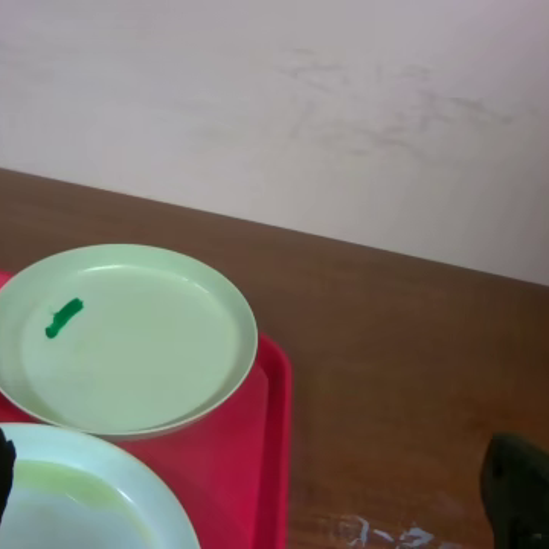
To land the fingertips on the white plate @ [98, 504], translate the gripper 76 mm to the left, 142 mm down and 109 mm forward.
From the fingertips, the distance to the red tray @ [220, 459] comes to 218 mm.
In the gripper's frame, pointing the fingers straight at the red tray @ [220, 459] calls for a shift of 15 mm to the left and 155 mm down.
